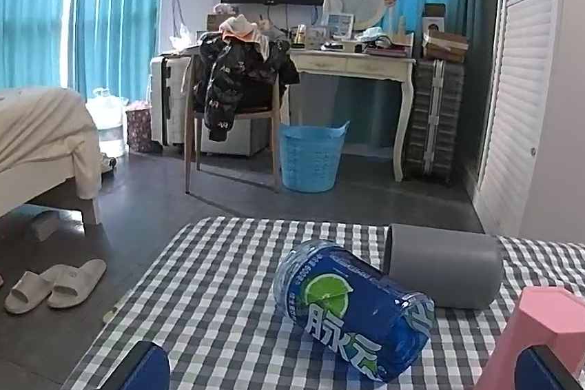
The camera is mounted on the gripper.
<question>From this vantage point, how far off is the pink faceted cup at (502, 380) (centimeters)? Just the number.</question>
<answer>22.3</answer>
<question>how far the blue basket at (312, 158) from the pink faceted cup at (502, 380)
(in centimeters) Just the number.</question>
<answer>191.5</answer>
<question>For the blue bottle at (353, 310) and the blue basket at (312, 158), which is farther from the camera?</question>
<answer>blue basket</answer>
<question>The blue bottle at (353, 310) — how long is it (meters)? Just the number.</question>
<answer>0.123</answer>
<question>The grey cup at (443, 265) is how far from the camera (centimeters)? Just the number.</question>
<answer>34.8</answer>
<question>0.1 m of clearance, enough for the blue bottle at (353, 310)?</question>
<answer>Yep.</answer>
